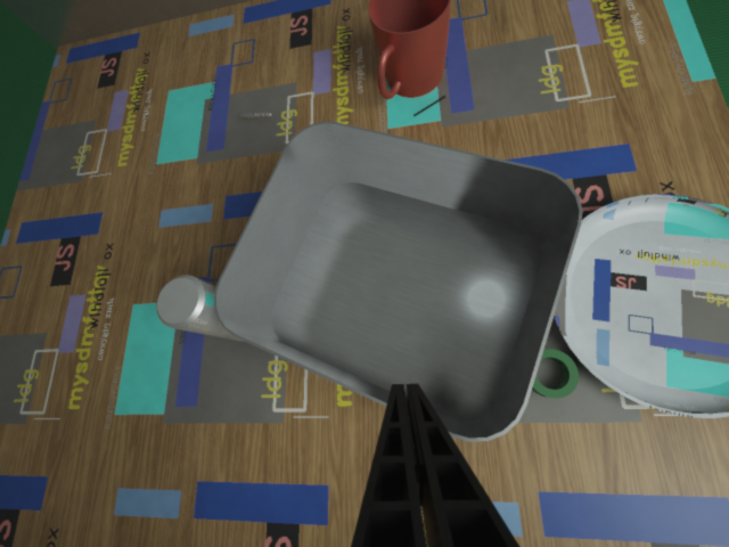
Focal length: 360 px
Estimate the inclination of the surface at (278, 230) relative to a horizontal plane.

about 90°

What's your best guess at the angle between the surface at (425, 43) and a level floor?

about 87°

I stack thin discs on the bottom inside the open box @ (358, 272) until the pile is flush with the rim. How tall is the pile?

about 12.1 centimetres

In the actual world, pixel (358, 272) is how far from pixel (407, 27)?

about 35.5 centimetres

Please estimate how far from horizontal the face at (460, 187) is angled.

about 90°

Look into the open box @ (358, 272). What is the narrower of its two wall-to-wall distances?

about 23.7 centimetres

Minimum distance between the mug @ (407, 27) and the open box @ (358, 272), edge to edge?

about 10.4 centimetres

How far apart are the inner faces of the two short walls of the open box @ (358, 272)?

about 29.0 centimetres

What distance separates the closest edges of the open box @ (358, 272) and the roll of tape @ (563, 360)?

about 1.2 centimetres

